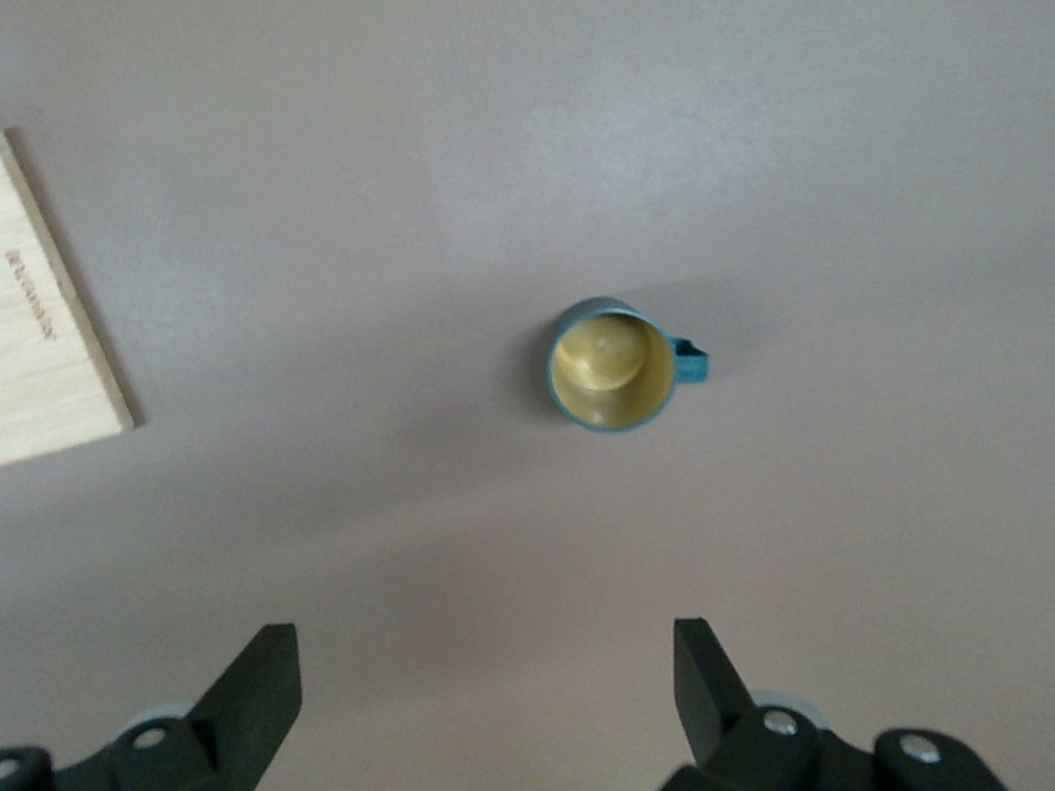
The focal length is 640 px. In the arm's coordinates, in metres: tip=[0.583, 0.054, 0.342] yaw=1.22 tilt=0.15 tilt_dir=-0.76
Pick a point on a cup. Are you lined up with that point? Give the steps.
Cup: pixel (614, 365)
Where the gripper would land: (538, 364)
Gap right in the image ≈ 0.059 m
Gap up in the image ≈ 0.000 m
Image right, in the arm's axes = (cos(yaw), sin(yaw)) = (cos(1.22), sin(1.22)) = (0.344, 0.939)
Image up, in the arm's axes = (-sin(yaw), cos(yaw)) = (-0.939, 0.344)
Move = gap right · image right + gap up · image up = 0.059 · (0.344, 0.939) + 0.000 · (-0.939, 0.344) = (0.020, 0.055) m
New position = tip + move = (0.583, 0.054) + (0.020, 0.055) = (0.603, 0.109) m
Distance to move = √(0.020² + 0.055²) = 0.059 m
Lined up (within 0.02 m)? 0.059 ≥ 0.02, so no
